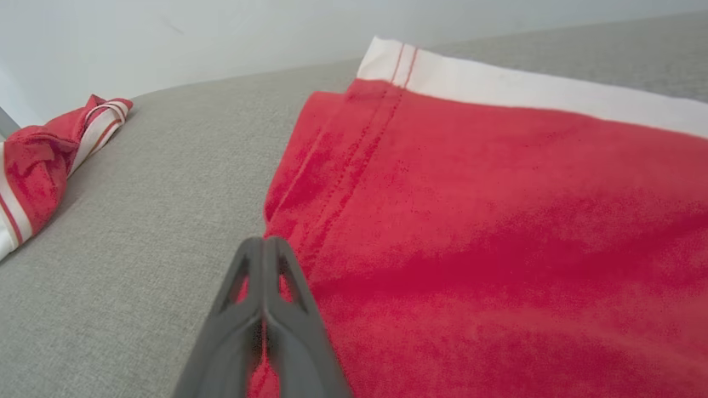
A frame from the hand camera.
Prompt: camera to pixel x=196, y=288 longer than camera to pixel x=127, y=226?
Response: no

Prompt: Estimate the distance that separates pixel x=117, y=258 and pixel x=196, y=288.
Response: 73 millimetres

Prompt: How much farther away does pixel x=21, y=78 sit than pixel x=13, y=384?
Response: 602 millimetres

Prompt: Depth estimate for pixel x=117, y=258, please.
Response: 231 millimetres

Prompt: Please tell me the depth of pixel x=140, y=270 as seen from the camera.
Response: 218 millimetres

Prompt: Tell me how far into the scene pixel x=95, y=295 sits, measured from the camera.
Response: 216 millimetres

